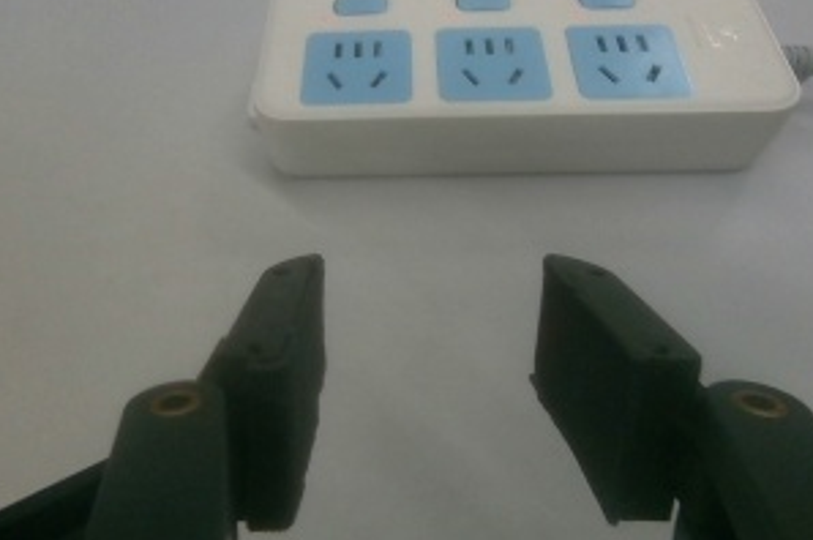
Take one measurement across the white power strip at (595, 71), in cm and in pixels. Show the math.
True size ~ 16.6 cm
Endpoints: (257, 76), (789, 69)
Apparent size = sqrt((789 - 257)**2 + (76 - 69)**2) = 532 px
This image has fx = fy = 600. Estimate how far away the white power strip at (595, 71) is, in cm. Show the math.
Distance from the camera = focal length * true size / apparent size = 600 * 16.6 / 532 = 18.7 cm
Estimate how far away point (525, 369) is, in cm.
16.6
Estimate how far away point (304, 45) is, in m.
0.195
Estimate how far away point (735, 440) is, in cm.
6.2
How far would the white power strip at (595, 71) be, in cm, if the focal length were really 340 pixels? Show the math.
Distance from the camera = focal length * true size / apparent size = 340 * 16.6 / 532 = 10.6 cm
